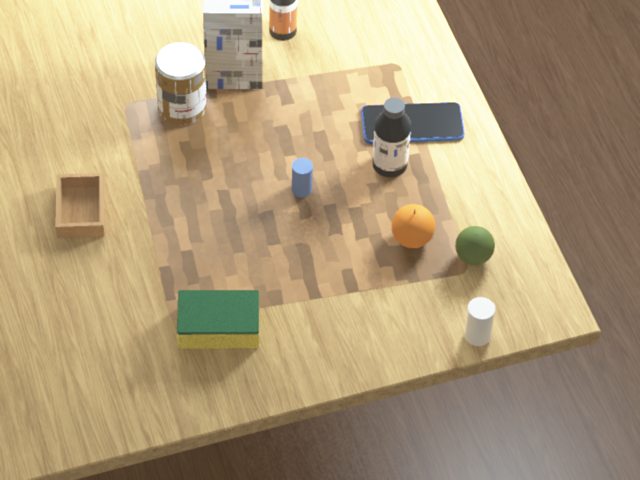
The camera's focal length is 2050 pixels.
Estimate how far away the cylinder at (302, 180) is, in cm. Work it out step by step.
Real span ≈ 5.9 cm
Edge pixels: (302, 158), (302, 196)
Span in pixels = 196 − 158 = 38 px
Depth = focal length × real span / span in pixels = 2050 × 5.9 / 38 = 318.3 cm
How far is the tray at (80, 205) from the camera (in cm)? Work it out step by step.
Real span ≈ 7.0 cm
Edge pixels: (56, 205), (104, 205)
Span in pixels = 104 − 56 = 48 px
Depth = focal length × real span / span in pixels = 2050 × 7.0 / 48 = 299.0 cm
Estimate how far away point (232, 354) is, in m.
2.833
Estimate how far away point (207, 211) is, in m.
2.986
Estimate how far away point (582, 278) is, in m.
3.685
